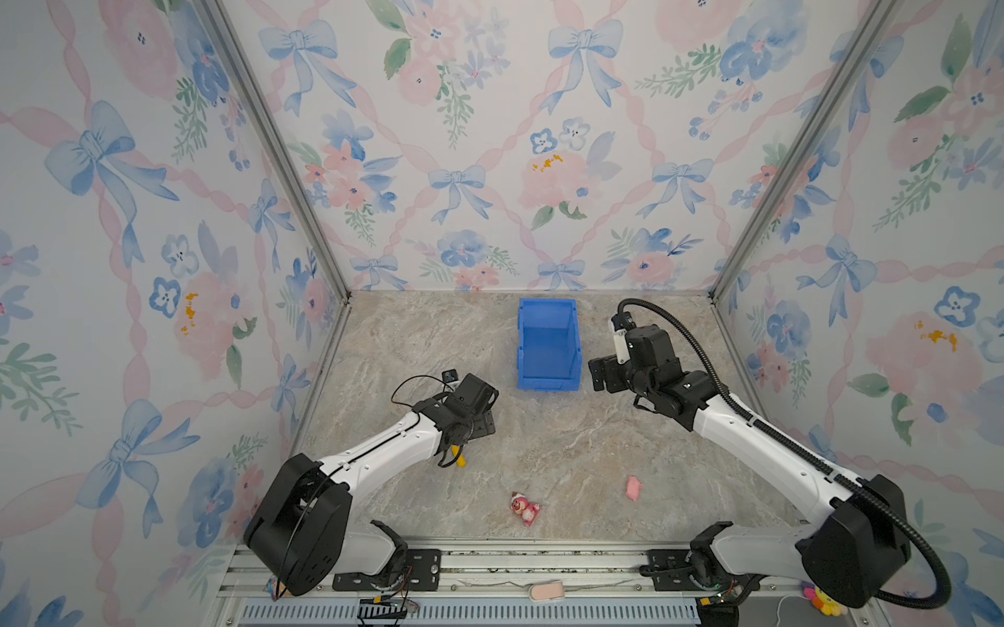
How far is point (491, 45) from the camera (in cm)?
76.6
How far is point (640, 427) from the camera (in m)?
0.95
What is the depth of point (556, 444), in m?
0.92
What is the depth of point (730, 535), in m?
0.63
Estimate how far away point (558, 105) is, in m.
0.85
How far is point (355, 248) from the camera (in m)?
1.13
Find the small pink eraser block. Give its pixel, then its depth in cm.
(634, 487), 83.7 cm
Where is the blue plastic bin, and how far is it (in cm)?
(542, 323), 111.2 cm
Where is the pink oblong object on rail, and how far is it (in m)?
(547, 591), 0.713 m
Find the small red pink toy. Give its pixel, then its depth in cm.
(528, 511), 79.5 cm
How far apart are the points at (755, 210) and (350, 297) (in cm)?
119.4
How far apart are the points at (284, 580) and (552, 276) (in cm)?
99.2
